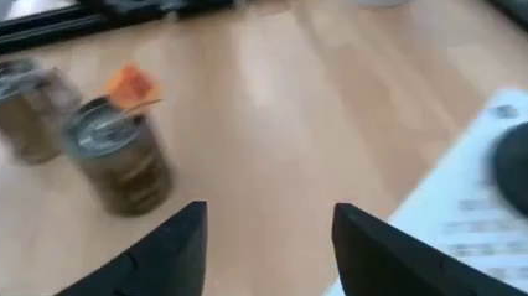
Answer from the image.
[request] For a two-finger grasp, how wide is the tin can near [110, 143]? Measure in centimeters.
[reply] around 6.4 cm
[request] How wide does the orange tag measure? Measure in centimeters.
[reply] around 3.9 cm
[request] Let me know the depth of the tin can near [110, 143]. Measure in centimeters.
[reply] around 32.3 cm
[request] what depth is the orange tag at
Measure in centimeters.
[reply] around 34.9 cm
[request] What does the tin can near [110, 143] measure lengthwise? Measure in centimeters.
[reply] around 11.1 cm
